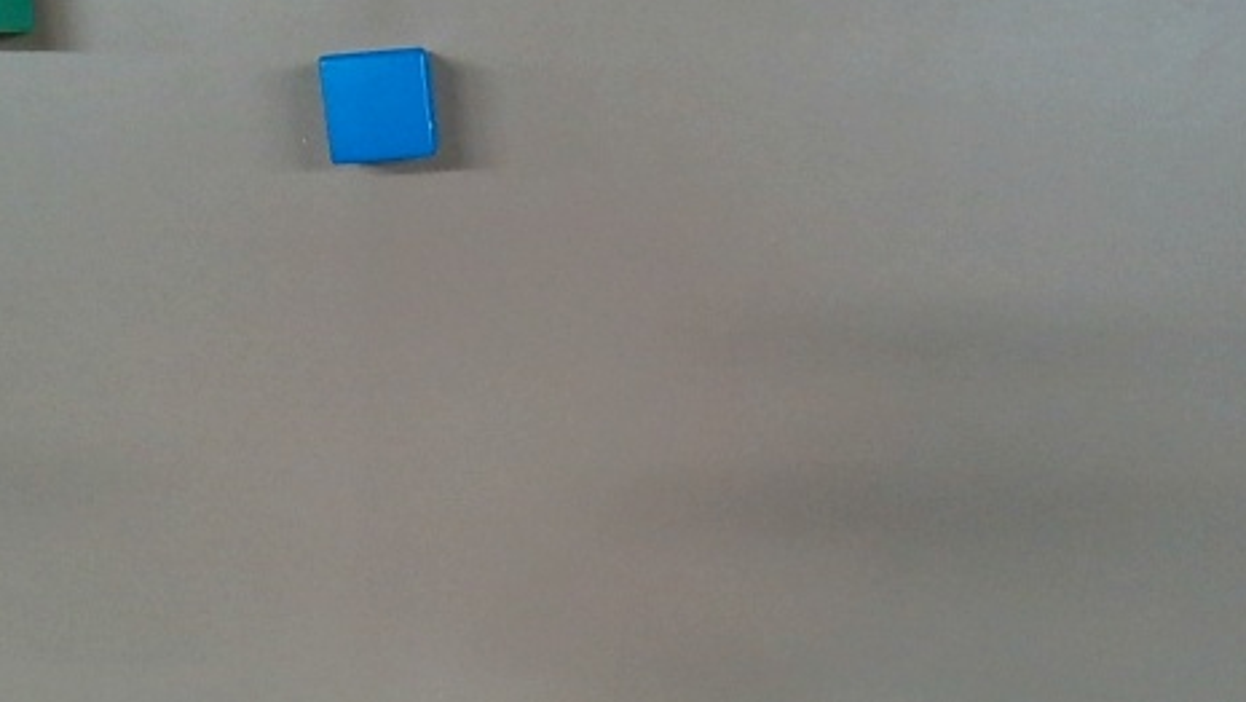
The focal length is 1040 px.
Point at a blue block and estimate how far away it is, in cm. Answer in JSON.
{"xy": [379, 92], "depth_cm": 48.1}
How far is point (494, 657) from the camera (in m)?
0.636
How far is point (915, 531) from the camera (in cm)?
61.1
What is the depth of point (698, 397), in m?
0.584
